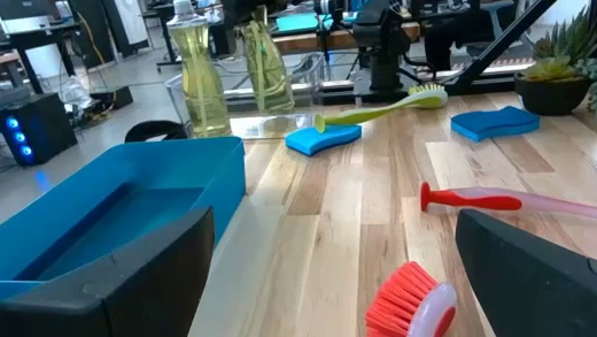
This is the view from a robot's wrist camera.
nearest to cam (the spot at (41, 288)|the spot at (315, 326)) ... The spot at (41, 288)
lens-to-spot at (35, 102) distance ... 331.4 cm
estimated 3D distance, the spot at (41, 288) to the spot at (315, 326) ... 23.7 cm
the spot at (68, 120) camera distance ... 361.4 cm
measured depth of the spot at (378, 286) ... 30.1 cm
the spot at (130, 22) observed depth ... 447.5 cm
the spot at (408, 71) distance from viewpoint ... 74.4 cm
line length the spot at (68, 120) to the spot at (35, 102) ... 33.9 cm
